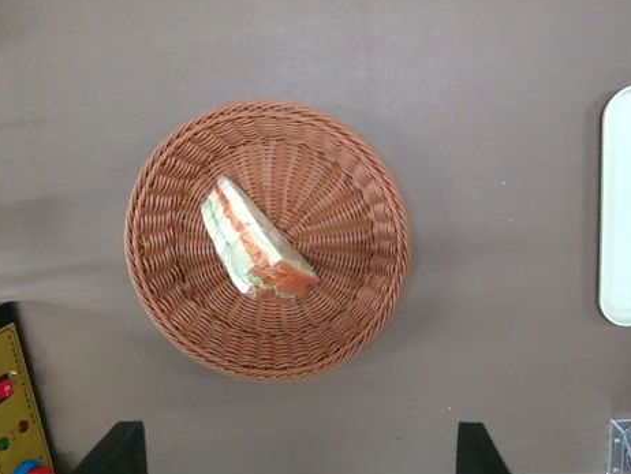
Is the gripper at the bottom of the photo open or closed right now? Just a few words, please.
It's open.

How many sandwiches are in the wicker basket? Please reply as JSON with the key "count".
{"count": 1}

How far away from the viewer does the spot at pixel 149,88 sit, in m? Format: JSON
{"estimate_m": 0.581}

Say the depth of the basket at pixel 342,309. Use m. Format: JSON
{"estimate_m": 0.594}

How far does the camera sit from the spot at pixel 68,212, in m? Format: JSON
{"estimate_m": 0.612}

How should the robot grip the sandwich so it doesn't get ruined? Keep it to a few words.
Gently, without squashing it.

What's the camera's distance to the sandwich at pixel 254,239, in m? Format: JSON
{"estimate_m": 0.495}

